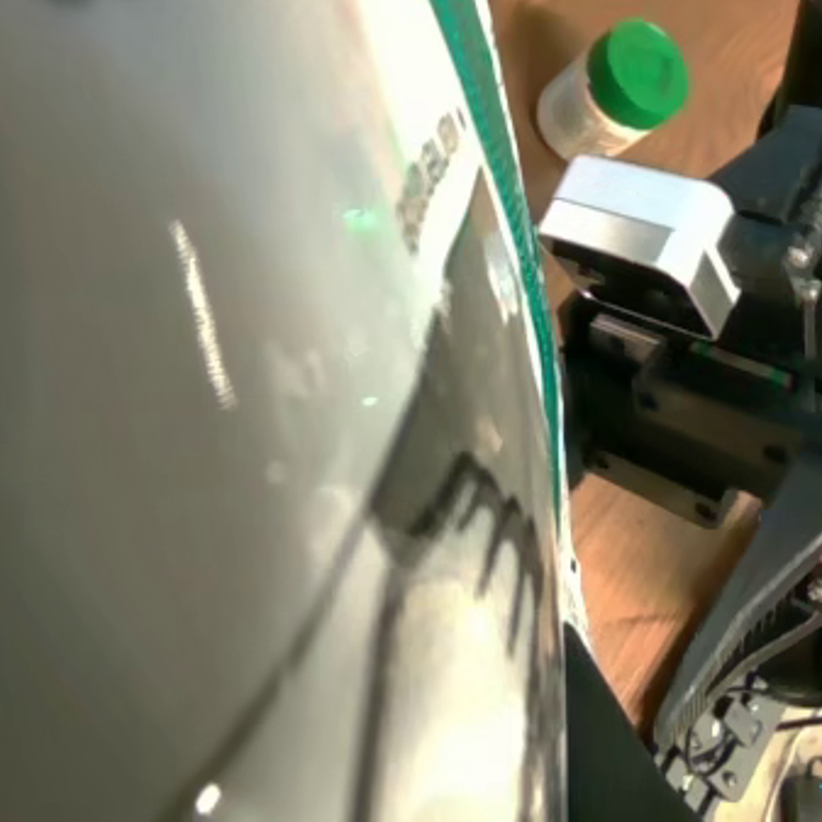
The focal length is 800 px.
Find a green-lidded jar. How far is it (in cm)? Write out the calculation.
Location: (620, 89)
Endpoints: (547, 143), (676, 46)
Size in pixels = sqrt((676 - 547)^2 + (143 - 46)^2) = 161 px
True size: about 10.6 cm
Depth = focal length * true size / size in pixels = 800 * 10.6 / 161 = 52.7 cm
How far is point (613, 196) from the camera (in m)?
0.178
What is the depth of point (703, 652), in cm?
18.8
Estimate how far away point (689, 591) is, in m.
0.534
